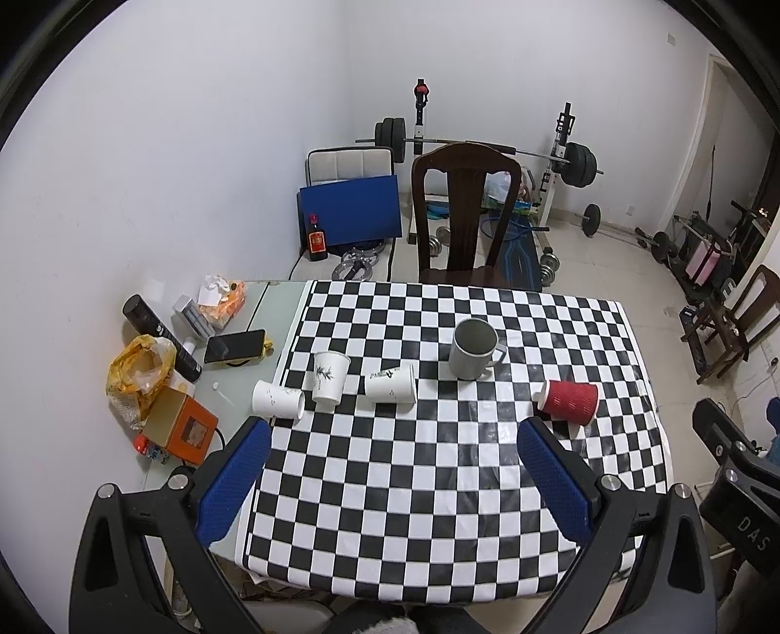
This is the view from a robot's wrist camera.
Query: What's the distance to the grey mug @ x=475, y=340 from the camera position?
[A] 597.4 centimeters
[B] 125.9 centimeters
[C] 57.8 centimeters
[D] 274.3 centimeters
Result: C
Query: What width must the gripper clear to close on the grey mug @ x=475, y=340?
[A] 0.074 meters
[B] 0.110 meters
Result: B
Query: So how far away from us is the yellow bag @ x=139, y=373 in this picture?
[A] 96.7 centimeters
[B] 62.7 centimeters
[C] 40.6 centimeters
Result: C
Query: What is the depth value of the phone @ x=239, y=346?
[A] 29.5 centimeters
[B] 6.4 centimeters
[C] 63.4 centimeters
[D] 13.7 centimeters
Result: C
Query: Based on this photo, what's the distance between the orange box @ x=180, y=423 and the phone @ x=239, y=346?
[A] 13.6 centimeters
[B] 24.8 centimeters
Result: B
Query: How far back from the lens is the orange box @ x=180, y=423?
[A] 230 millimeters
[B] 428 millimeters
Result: B
